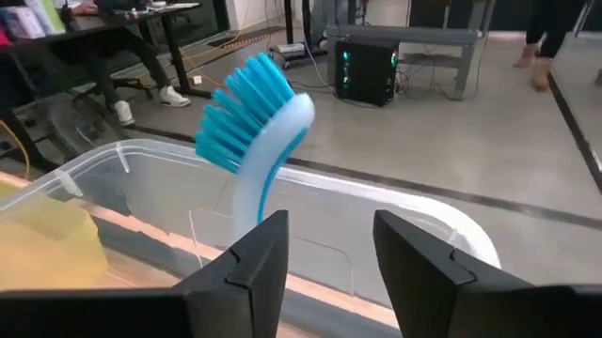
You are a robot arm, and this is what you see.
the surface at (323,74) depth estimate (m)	3.08
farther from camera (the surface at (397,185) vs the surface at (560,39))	surface at (560,39)
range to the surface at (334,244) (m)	0.18
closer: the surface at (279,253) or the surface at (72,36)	surface at (279,253)
